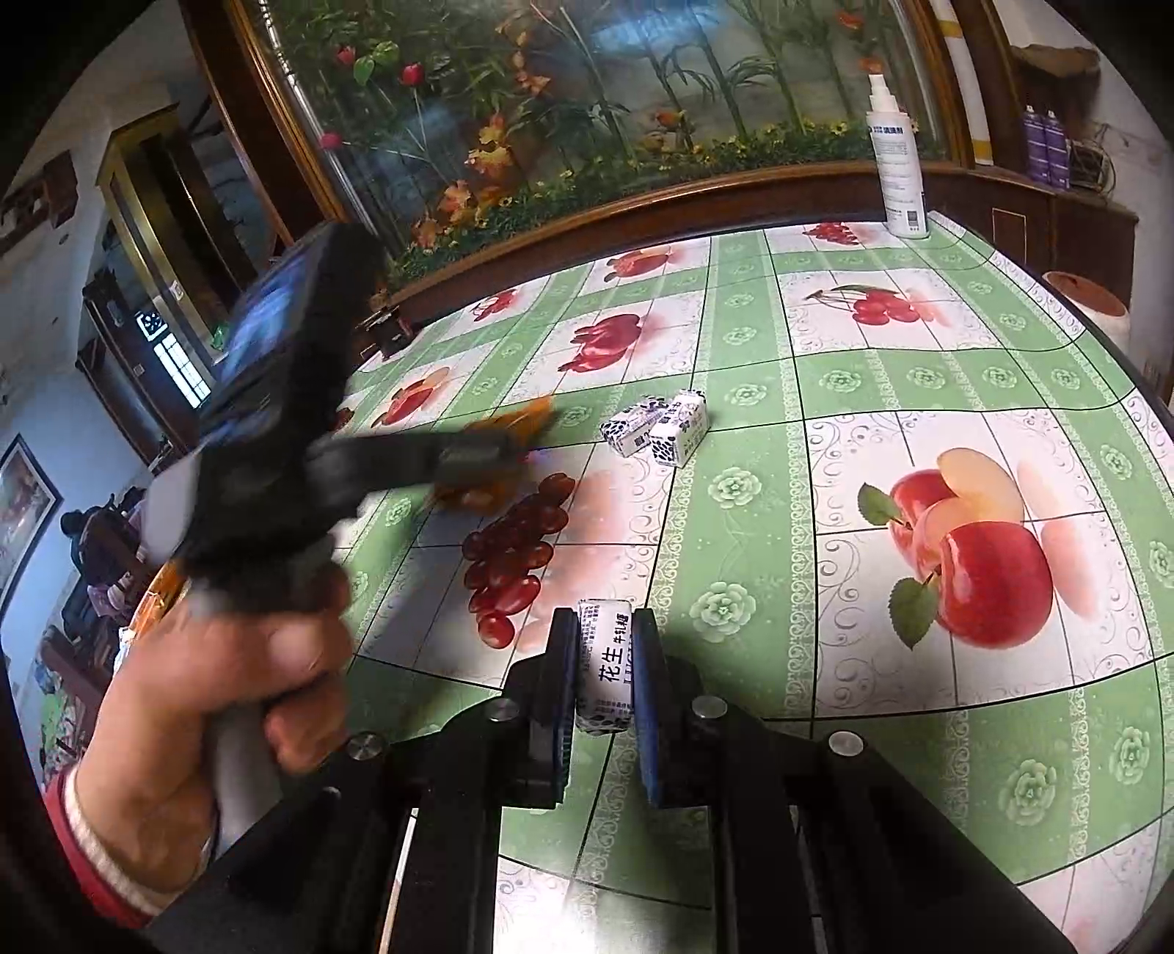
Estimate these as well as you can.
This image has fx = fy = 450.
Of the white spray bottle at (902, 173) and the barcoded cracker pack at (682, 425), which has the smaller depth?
The barcoded cracker pack.

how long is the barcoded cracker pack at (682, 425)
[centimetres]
About 3.8cm.

